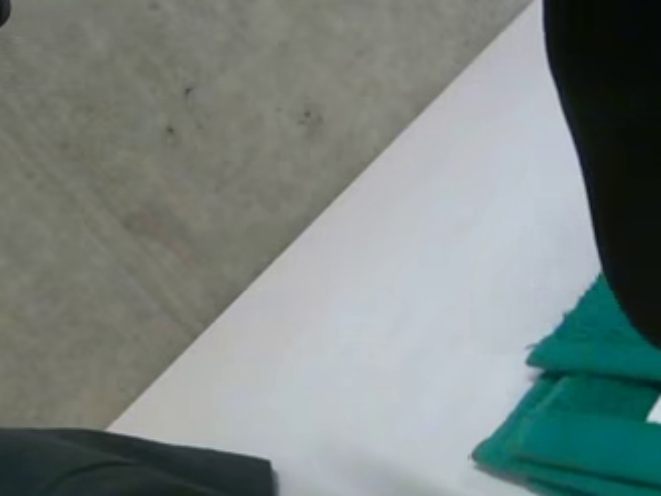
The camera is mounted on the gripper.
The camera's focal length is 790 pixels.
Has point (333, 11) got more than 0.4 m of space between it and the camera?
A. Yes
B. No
A.
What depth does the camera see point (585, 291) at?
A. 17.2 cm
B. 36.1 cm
B.
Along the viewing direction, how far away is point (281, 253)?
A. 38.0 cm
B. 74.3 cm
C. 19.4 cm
B.
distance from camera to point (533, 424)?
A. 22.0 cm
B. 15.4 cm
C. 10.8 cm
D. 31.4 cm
D.
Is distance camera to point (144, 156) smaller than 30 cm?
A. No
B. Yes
A.
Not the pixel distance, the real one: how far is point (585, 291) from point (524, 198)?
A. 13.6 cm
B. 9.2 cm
A.
